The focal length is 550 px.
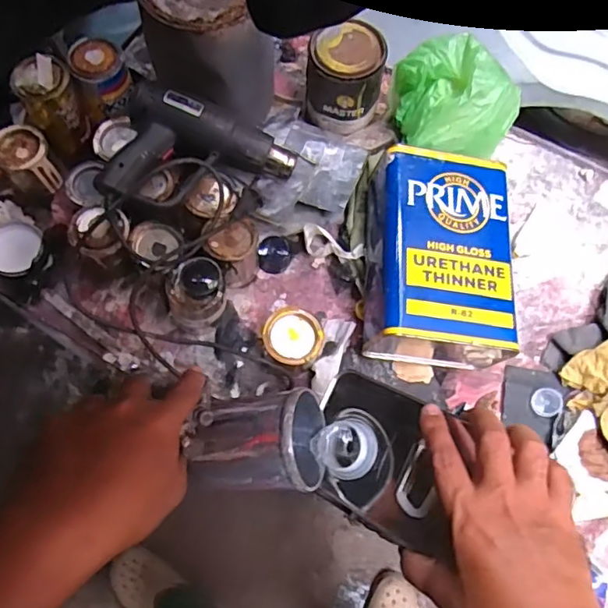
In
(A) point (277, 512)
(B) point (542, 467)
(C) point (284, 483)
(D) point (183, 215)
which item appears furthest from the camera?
(A) point (277, 512)

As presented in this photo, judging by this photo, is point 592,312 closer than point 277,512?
Yes

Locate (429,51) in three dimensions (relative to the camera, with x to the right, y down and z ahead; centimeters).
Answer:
(16.6, -33.5, 72.9)

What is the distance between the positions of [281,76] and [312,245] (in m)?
0.303

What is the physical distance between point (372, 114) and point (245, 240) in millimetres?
291

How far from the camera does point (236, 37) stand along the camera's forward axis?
2.128 feet

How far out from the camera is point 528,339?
74.0 cm

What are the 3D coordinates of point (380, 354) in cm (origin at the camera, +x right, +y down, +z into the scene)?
(9.9, 6.5, 70.7)

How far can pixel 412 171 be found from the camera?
68.2cm

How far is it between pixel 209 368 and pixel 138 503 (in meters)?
0.397

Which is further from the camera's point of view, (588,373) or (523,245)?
(523,245)

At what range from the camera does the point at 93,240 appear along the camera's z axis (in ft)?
2.256

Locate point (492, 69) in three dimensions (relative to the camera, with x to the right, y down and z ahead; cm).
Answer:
(24.3, -30.3, 71.2)

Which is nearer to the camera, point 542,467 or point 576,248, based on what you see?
point 542,467

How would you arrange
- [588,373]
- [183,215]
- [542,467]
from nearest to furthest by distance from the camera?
[542,467]
[588,373]
[183,215]

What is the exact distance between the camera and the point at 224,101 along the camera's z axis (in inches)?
29.19

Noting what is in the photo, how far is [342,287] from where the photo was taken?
2.489 ft

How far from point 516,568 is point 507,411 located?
1.291 ft

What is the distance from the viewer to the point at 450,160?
0.696 metres

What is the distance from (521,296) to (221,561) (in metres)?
0.876

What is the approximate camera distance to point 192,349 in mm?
728

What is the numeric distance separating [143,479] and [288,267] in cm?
47.0

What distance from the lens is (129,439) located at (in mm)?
344
